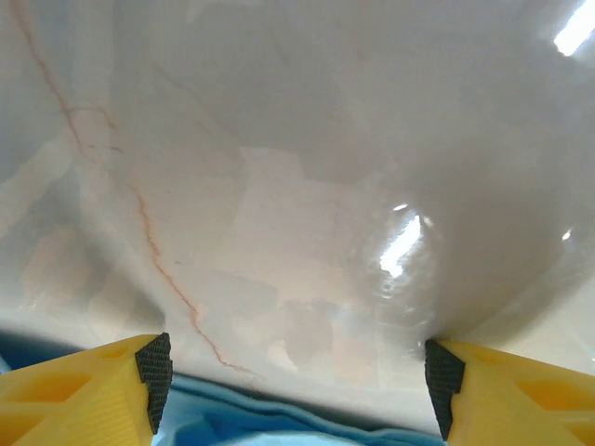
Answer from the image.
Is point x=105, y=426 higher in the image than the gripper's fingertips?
no
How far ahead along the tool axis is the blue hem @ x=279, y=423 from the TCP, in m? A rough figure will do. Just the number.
0.01
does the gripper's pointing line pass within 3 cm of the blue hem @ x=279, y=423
no
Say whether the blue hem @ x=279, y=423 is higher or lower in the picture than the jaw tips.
lower
